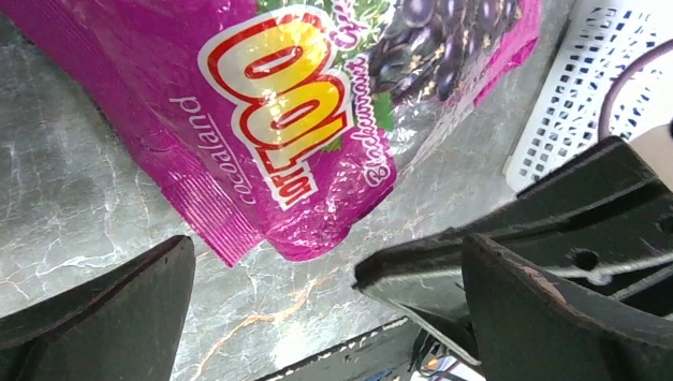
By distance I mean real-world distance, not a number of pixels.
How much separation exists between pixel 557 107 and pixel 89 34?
0.41m

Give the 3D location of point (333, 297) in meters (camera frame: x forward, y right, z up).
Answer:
(0.308, -0.002, -0.071)

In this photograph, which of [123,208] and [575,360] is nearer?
[575,360]

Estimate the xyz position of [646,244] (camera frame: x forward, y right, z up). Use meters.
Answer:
(0.164, 0.110, -0.019)

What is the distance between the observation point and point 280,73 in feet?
0.34

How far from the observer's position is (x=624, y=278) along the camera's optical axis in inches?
6.77

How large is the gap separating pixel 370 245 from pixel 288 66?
22.5 centimetres

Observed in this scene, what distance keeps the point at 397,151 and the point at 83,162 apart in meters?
0.10

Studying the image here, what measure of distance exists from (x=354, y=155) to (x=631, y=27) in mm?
356

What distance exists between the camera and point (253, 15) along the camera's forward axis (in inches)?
3.56

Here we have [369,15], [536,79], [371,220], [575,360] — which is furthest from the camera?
[536,79]

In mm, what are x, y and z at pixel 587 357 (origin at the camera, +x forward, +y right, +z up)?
(76, 41, -27)

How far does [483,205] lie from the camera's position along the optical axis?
47.1 cm

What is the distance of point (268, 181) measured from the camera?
5.14 inches

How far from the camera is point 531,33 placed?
0.18 metres

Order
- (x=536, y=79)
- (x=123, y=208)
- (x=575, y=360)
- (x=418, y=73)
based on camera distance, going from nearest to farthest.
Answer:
(x=575, y=360) < (x=418, y=73) < (x=123, y=208) < (x=536, y=79)

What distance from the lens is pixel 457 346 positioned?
0.18 metres

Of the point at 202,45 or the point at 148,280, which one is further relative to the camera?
the point at 148,280

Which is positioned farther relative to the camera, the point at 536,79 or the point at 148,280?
the point at 536,79

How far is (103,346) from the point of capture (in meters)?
0.09

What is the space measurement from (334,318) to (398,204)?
9.0 centimetres

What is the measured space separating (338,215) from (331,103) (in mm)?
52

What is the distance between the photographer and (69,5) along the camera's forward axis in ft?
0.30
